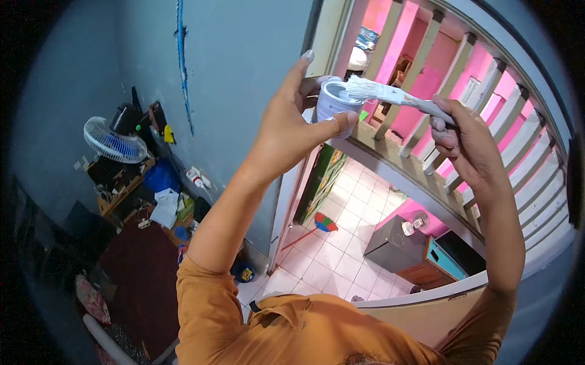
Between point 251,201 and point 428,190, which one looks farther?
point 428,190

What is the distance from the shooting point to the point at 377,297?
1.908m

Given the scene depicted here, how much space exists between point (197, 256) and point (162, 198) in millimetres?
1412

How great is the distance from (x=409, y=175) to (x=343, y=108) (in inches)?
8.66

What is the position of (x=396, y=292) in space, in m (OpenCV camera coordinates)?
(1.334, 1.483, 1.914)

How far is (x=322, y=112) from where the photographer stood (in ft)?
0.702

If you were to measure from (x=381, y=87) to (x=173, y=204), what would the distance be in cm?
160.5

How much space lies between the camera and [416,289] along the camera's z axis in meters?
1.838

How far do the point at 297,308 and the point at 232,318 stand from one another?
0.134 meters

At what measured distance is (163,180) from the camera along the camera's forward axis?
138.4 centimetres

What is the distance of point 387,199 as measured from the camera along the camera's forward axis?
281.2 cm

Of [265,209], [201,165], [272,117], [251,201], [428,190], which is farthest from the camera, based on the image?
[201,165]

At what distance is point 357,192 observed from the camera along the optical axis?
9.155 ft

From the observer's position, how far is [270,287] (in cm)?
188.5

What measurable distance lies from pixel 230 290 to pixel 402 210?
2.155m

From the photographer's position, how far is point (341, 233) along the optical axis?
2.353m

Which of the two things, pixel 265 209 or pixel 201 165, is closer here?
pixel 265 209

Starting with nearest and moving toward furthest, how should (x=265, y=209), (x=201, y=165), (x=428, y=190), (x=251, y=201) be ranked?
(x=251, y=201) → (x=428, y=190) → (x=265, y=209) → (x=201, y=165)

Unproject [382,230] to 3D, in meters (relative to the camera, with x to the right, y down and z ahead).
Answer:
(1.040, 0.595, 2.047)

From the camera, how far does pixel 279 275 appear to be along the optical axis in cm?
195.8

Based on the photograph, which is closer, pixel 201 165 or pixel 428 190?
pixel 428 190

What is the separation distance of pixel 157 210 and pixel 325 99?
169.7 cm

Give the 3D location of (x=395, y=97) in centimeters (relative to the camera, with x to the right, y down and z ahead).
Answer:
(11.1, -9.5, 17.4)
